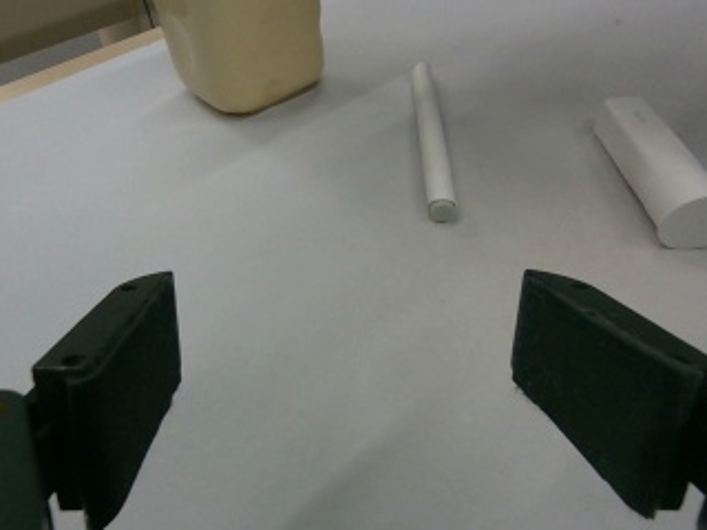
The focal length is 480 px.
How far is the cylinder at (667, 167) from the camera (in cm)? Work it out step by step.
Real span ≈ 2.8 cm
Edges: (636, 196), (688, 149)
Span in pixels = √((688 − 636)² + (196 − 149)²) = 70 px
Distance = focal length × real span ÷ span in pixels = 480 × 2.8 ÷ 70 = 19.2 cm
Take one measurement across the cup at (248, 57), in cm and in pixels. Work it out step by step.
Real span ≈ 9.6 cm
Edges: (173, 57), (323, 57)
Span in pixels = 323 − 173 = 150 px
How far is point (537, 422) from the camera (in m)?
0.15
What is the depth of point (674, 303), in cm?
17.8
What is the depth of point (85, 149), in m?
0.30
